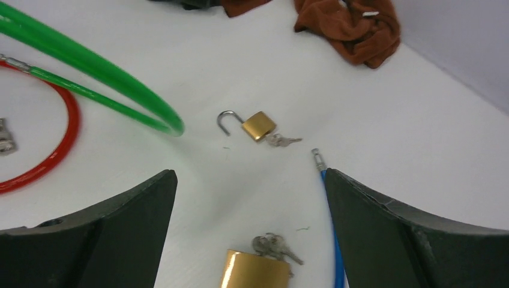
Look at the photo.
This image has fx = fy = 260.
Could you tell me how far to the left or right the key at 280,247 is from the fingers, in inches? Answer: 1.2 in right, more or less.
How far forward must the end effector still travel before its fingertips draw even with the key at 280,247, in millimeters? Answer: The key at 280,247 is 10 mm ahead.
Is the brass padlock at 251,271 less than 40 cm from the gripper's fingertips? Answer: yes
